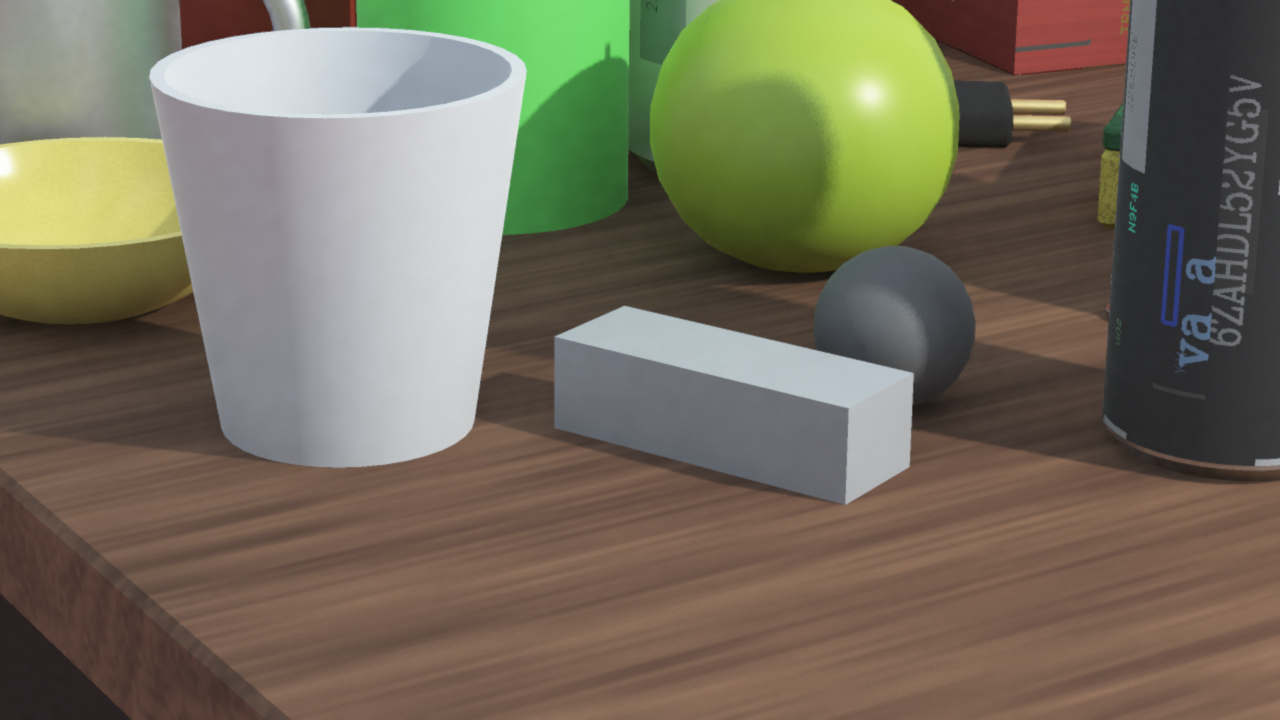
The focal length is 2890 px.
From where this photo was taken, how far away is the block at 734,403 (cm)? 59.4 cm
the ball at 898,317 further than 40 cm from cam yep
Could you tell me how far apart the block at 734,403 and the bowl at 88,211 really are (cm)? 21.8 cm
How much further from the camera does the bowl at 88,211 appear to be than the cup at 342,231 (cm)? 15.9 cm
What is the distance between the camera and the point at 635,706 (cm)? 49.8 cm
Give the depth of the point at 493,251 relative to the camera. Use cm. 60.5 cm
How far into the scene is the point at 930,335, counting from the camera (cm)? 61.8 cm
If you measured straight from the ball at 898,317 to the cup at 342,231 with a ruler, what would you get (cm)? 12.2 cm
